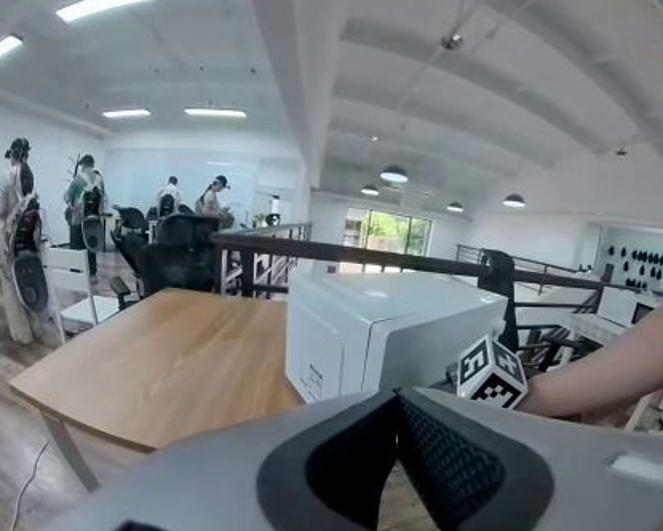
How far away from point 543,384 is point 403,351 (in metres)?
0.19

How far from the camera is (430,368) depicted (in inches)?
13.80

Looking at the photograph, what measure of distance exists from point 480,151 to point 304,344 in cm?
571.2

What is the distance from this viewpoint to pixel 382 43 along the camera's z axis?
2.46 metres

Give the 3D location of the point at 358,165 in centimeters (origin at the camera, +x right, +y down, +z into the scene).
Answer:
(59.9, -249.3, 577.3)

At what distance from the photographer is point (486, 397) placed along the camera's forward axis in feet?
0.71

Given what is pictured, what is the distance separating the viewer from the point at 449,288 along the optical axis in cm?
53.6

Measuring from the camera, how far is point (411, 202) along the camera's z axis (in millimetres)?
5411

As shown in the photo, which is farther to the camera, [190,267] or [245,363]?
[190,267]

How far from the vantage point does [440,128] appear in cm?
404.8

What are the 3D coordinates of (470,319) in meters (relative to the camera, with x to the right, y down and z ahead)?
(0.252, 0.102, 0.389)

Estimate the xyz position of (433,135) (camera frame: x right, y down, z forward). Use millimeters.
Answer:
(1993, -2751, 4328)

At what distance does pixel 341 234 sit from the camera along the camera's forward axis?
19.319ft

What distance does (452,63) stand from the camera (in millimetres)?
2392

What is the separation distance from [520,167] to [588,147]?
176.2 centimetres

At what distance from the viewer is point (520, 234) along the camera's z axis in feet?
14.47

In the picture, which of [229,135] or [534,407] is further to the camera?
[229,135]

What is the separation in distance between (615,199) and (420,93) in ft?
14.14

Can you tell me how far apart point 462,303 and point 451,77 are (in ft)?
12.79

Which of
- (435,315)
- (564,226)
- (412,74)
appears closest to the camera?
(435,315)

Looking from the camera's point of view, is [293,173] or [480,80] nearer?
[480,80]

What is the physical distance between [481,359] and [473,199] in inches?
233.92

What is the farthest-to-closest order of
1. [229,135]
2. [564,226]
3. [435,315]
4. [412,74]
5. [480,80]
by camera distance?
[229,135]
[564,226]
[412,74]
[480,80]
[435,315]
